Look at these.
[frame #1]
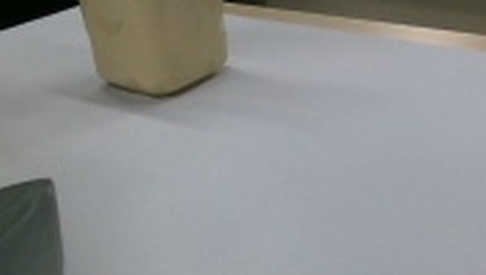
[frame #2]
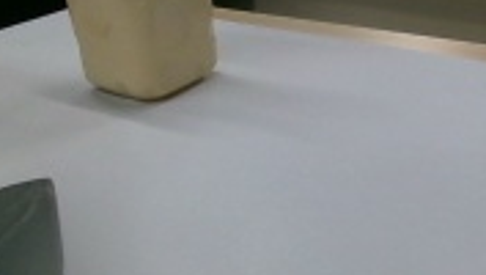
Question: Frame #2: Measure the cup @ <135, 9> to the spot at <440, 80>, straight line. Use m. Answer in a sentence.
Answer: I get 0.214 m.

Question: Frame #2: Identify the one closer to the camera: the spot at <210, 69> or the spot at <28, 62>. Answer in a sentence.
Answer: The closer one is the spot at <210, 69>.

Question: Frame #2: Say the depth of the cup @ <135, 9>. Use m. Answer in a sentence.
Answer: It's 0.396 m away.

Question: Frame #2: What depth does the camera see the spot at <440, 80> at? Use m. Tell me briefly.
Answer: About 0.415 m from the camera.

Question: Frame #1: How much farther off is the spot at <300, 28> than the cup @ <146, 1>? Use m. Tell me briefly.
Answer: 0.147 m.

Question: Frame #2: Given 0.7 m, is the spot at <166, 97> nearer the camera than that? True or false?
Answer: true

